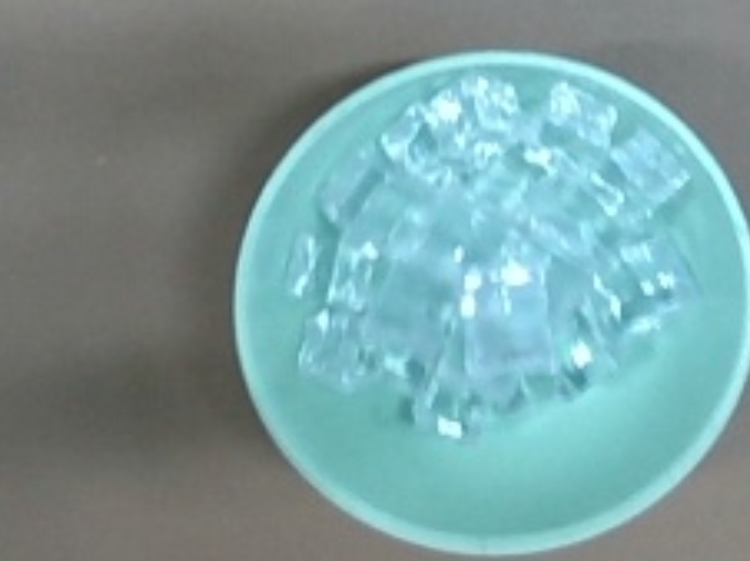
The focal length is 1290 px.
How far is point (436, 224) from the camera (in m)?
0.35
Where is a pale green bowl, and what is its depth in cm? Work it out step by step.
Position in the image: (562, 473)
Edge pixels: (497, 54), (497, 552)
Apparent size = 552 - 54 = 498 px
Physical size ~ 13.4 cm
Depth = focal length * physical size / apparent size = 1290 * 13.4 / 498 = 34.7 cm
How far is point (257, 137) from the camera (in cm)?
37.3
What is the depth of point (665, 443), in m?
0.35
